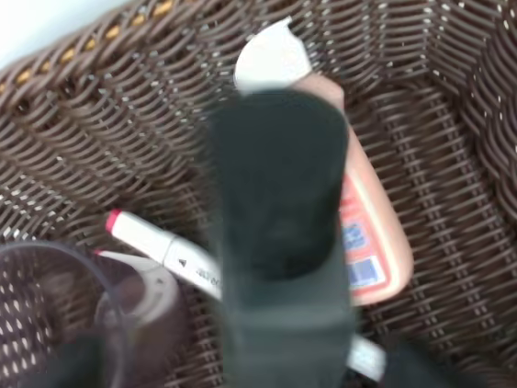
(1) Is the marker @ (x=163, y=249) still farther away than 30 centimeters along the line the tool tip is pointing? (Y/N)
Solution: N.
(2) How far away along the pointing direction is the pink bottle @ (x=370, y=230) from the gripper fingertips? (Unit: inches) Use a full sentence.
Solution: In the gripper's forward direction, the gap from the tips to the pink bottle @ (x=370, y=230) measures 3.9 inches.
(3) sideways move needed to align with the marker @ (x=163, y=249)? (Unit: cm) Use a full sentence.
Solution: Relative to the jaws, the side-to-side position of the marker @ (x=163, y=249) is 3.4 centimeters to the left.
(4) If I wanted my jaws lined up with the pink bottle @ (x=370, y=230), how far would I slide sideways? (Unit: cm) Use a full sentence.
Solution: The left/right gap between the gripper fingers and the pink bottle @ (x=370, y=230) measures 5.4 centimeters to the right.
